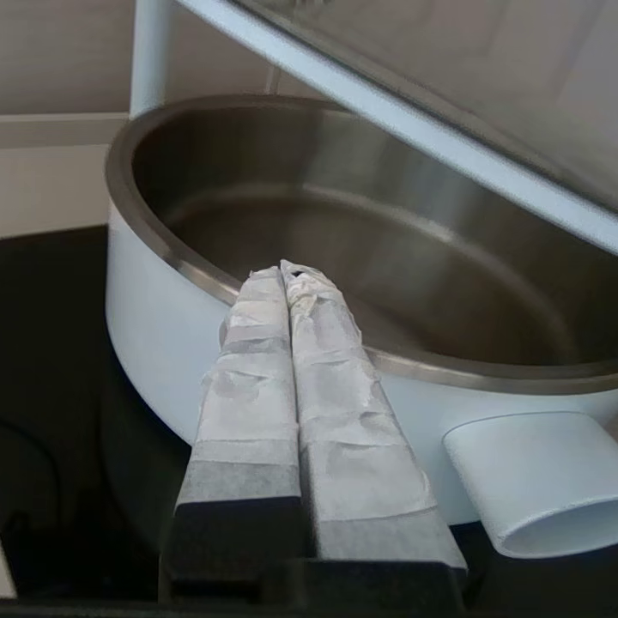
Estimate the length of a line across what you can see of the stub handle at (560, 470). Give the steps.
Actual span: about 5.2 cm
Edge pixels: (548, 414), (578, 553)
Span in the image = sqrt((578 - 548)^2 + (553 - 414)^2) = 142 px
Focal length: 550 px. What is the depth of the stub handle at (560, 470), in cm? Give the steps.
Distance from the camera = focal length * actual span / span in the image = 550 * 5.2 / 142 = 20.1 cm
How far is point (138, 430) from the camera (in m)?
0.288
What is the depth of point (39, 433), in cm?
27.7
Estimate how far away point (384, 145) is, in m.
0.459
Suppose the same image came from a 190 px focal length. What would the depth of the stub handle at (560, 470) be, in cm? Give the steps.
Distance from the camera = focal length * actual span / span in the image = 190 * 5.2 / 142 = 7.0 cm
